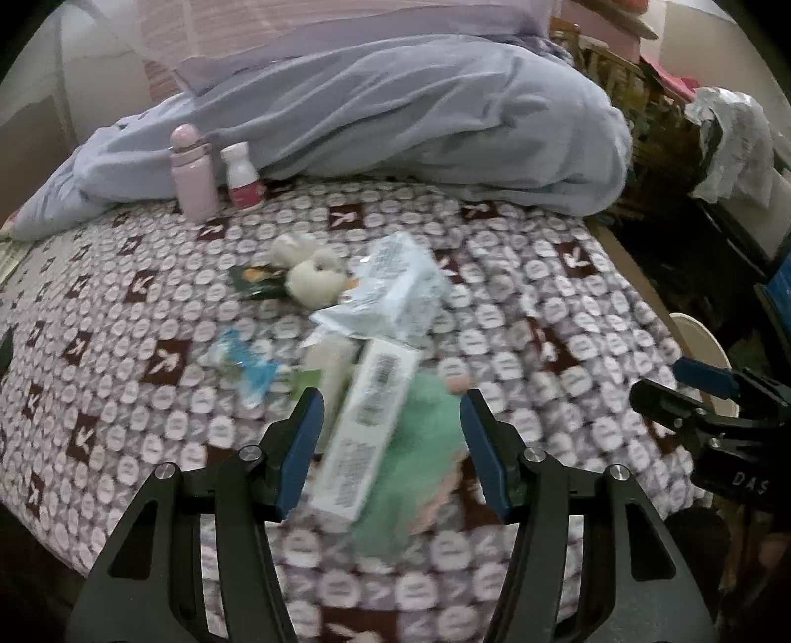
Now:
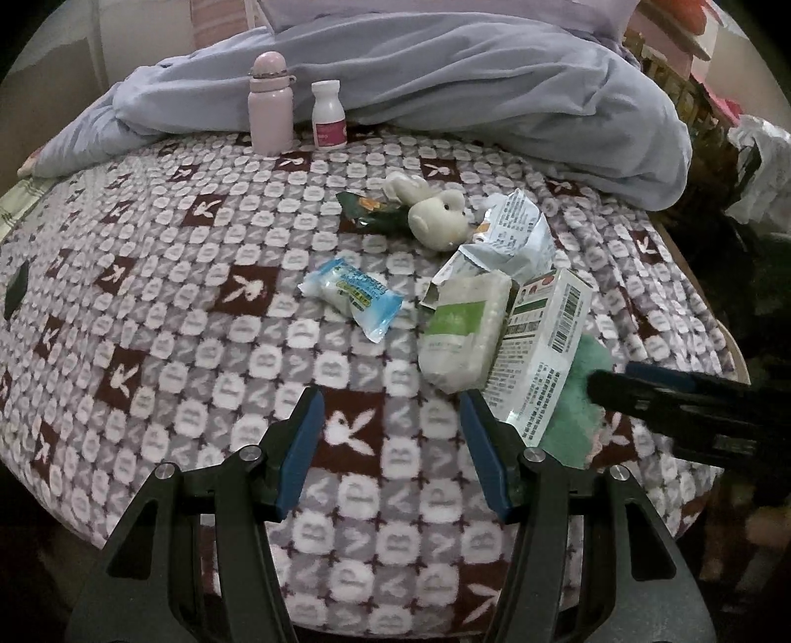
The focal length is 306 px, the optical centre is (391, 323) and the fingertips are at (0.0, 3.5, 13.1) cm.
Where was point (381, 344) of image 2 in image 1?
[259, 408]
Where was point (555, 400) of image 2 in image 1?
[376, 469]
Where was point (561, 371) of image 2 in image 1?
[376, 444]
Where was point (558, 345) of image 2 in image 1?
[368, 419]
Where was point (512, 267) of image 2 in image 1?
[367, 325]
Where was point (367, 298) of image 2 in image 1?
[242, 369]
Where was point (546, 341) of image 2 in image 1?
[350, 417]
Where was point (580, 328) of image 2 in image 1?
[399, 397]
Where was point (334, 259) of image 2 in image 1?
[230, 330]
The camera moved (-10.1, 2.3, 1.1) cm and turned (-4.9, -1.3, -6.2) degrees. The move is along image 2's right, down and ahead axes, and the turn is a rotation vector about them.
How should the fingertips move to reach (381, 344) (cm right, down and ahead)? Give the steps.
Same point in image 1: (259, 408)
Lens distortion: too large to triangulate
Estimated depth ≈ 22.4 cm
Right of the camera = (x - centre x) × depth / focal length = (381 - 391) × 22.4 / 306 = -0.7 cm
Down from the camera = (y - centre y) × depth / focal length = (344 - 323) × 22.4 / 306 = 1.5 cm
Offset = (right, down, depth) - fingertips = (-0.7, 1.5, 22.4) - (0.0, 3.5, 13.1) = (-0.7, -2.0, 9.3) cm
Between the fingers? no
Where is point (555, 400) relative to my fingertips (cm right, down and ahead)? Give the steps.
Same point in image 1: (376, 469)
Lens distortion: too large to triangulate
Estimated depth ≈ 14.0 cm
Right of the camera ≈ 8.6 cm
Down from the camera ≈ 4.1 cm
Offset = (right, down, depth) - fingertips = (8.6, 4.1, 14.0) - (0.0, 3.5, 13.1) = (8.6, 0.6, 0.9) cm
Between the fingers? no
